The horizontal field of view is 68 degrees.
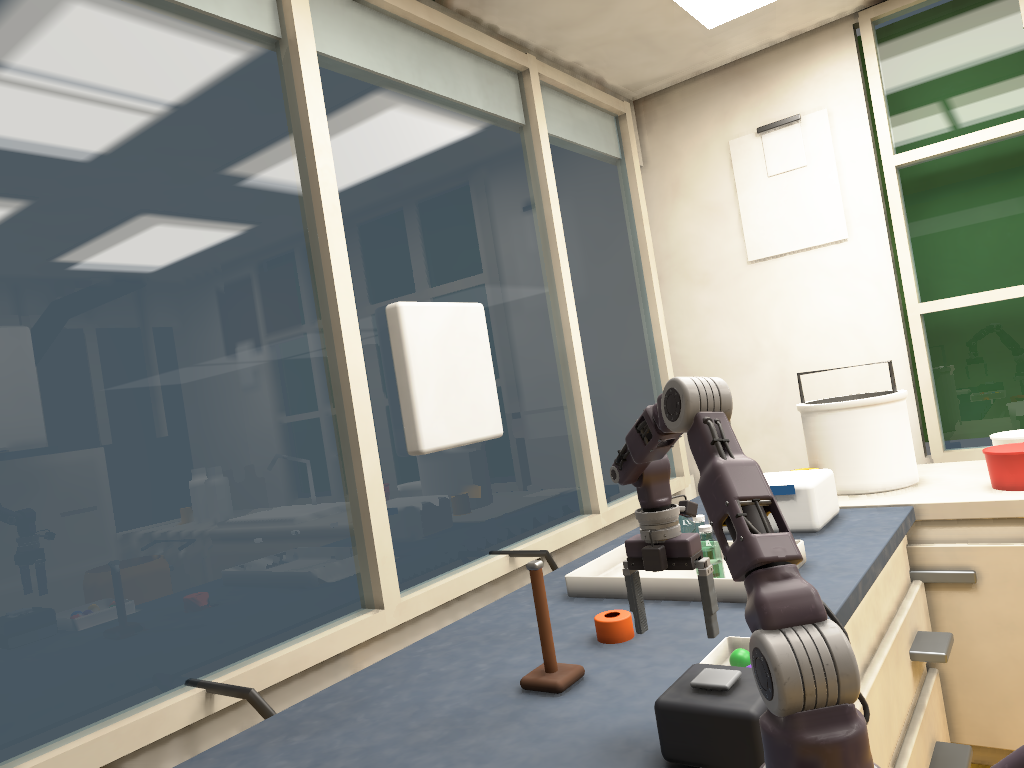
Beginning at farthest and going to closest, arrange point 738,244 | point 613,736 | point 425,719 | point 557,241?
point 738,244, point 557,241, point 425,719, point 613,736

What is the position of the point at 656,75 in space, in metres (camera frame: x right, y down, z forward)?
(0.764, -1.631, 3.993)

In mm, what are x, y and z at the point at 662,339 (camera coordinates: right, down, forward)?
(803, -237, 4030)

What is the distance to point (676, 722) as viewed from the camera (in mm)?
1089

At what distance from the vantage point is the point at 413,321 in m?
2.450

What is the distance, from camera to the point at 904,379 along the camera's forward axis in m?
3.607

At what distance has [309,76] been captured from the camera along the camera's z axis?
89.30 inches

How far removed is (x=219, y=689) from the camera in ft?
5.647

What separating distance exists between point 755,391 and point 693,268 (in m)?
0.754

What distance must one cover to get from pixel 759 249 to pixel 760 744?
3296 mm

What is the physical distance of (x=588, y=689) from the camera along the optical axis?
4.679 feet

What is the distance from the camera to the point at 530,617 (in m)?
1.946

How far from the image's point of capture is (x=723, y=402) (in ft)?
3.102

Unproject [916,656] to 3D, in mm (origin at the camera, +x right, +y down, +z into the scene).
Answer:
(1162, 783, 2170)

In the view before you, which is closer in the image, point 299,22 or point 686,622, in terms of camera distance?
point 686,622

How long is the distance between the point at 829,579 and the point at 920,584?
82.9cm

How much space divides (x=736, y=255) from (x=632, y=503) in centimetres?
148.7

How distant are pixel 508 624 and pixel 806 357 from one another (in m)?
2.575

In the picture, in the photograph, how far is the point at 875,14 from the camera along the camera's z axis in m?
3.515

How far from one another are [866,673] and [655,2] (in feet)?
8.885

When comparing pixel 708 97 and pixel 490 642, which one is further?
pixel 708 97

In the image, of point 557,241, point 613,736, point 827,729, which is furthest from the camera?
point 557,241

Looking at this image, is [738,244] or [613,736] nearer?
[613,736]
